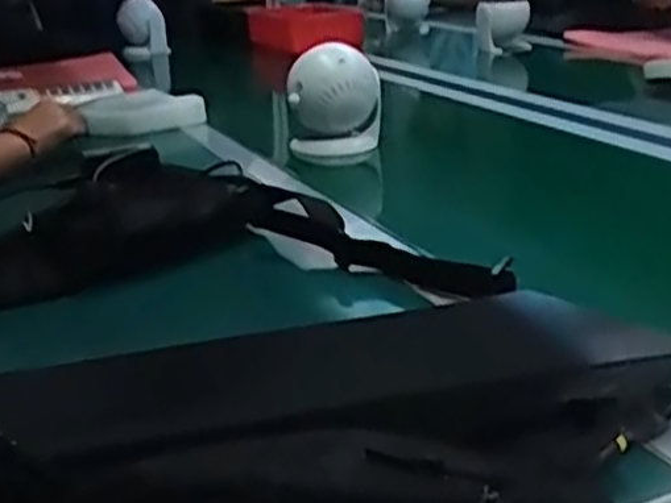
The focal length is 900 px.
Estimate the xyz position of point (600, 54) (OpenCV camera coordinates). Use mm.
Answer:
(550, -409, 1848)

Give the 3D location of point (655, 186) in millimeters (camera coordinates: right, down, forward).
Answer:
(751, -153, 2085)

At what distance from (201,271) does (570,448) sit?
16.40 inches

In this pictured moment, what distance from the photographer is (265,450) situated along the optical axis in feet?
1.267

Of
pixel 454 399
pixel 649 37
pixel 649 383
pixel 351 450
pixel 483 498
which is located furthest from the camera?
pixel 649 37

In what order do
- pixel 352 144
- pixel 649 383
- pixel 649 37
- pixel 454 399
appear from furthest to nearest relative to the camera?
pixel 649 37 > pixel 352 144 > pixel 649 383 > pixel 454 399

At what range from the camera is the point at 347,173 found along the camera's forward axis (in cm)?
115.4

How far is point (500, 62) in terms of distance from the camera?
191.1cm

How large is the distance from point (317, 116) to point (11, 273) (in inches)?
18.70

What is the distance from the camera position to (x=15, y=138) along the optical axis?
3.634 ft

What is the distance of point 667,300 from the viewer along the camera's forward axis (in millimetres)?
2158

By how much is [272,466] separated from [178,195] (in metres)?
0.497

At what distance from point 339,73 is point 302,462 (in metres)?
0.796

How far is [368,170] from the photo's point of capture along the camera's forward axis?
3.784ft

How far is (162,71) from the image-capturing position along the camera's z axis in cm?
216.9

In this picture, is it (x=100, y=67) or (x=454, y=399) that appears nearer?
(x=454, y=399)

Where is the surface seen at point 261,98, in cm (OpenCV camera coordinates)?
(-18.4, -38.3, 224.2)

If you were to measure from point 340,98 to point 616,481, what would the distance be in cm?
69.9

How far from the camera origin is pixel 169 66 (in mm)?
2221

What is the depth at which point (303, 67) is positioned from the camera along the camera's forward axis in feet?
3.630

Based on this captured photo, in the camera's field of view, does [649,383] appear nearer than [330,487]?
No

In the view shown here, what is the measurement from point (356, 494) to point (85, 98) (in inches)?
49.63
